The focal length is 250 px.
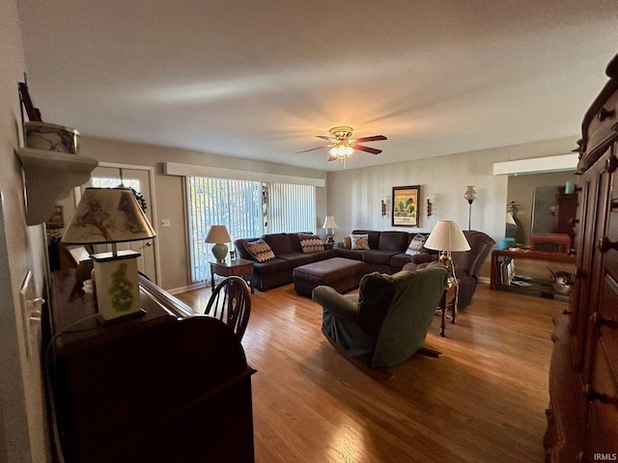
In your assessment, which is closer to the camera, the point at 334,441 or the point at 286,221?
the point at 334,441

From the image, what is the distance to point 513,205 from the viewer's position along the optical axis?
4293mm

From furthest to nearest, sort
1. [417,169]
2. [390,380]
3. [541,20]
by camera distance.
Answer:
[417,169]
[390,380]
[541,20]

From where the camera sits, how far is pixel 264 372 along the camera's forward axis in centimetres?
218

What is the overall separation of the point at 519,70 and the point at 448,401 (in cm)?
252

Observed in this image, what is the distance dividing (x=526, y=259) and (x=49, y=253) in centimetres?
624

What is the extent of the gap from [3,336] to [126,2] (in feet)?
5.32

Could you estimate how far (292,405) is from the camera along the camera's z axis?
1.81 meters

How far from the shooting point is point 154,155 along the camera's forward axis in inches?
157

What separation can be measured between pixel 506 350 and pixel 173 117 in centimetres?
417

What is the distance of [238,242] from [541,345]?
4.30 m

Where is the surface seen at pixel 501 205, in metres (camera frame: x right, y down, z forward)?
(3.34, -0.44, 4.41)

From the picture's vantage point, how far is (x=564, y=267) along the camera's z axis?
149 inches

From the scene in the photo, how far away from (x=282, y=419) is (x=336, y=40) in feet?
8.08

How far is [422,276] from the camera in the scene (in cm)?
197

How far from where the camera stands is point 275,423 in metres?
1.66

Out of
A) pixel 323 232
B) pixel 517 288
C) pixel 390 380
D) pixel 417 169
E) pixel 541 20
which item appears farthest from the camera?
pixel 323 232

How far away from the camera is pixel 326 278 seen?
374 centimetres

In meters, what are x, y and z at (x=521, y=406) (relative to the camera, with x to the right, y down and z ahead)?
(1.48, 1.22, 1.76)

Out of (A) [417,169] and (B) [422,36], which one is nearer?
(B) [422,36]

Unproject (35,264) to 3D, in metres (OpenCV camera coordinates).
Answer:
(-1.10, 0.13, 1.02)

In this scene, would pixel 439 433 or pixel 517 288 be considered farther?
pixel 517 288

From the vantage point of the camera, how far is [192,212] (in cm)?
446
